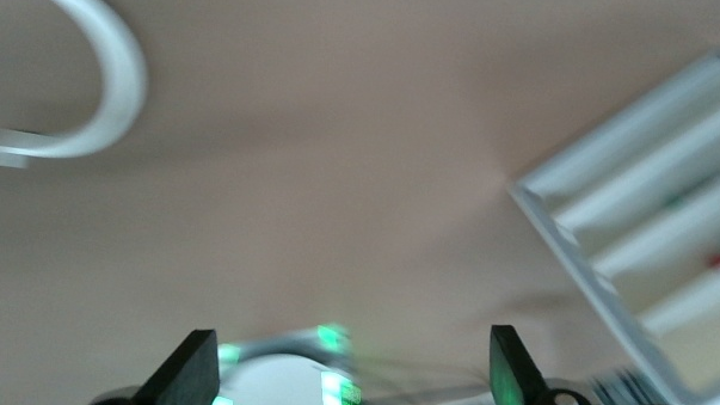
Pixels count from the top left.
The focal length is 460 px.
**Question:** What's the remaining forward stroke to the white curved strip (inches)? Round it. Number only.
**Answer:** 9

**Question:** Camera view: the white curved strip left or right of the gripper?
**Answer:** left

